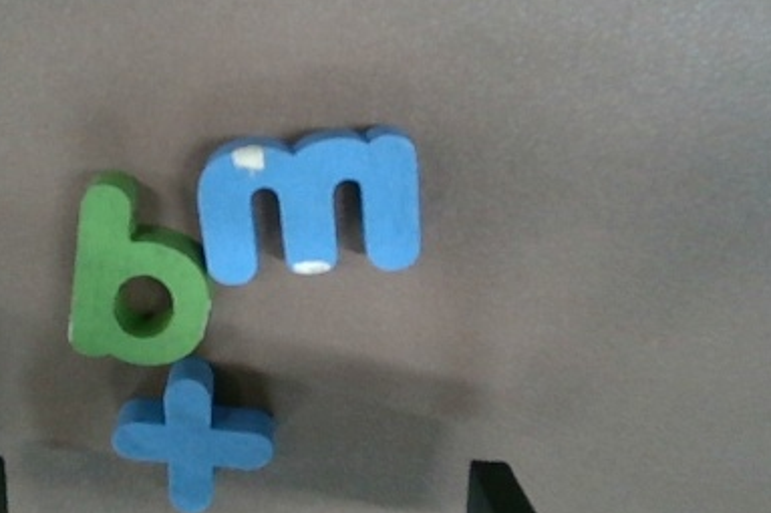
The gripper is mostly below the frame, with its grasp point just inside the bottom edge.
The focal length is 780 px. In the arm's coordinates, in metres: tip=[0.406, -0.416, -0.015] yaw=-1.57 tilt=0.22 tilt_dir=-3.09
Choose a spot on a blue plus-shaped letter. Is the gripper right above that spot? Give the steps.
Blue plus-shaped letter: at (194, 435)
Going straight down, the gripper lands at: (237, 504)
Gap right in the picture ≈ -0.006 m
Gap up in the picture ≈ 0.026 m
Picture right, in the arm's axes = (cos(yaw), sin(yaw)) = (cos(-1.57), sin(-1.57)) = (0.001, -1.000)
Picture up, in the arm's axes = (-sin(yaw), cos(yaw)) = (1.000, 0.001)
Move = gap right × picture right + gap up × picture up = -0.006 × (0.001, -1.000) + 0.026 × (1.000, 0.001) = (0.026, 0.006) m
Goal = tip + move = (0.406, -0.416) + (0.026, 0.006) = (0.432, -0.410) m
Distance to move = √(0.026² + 0.006²) = 0.027 m
Lined up (within 0.02 m)? 0.027 ≥ 0.02, so no
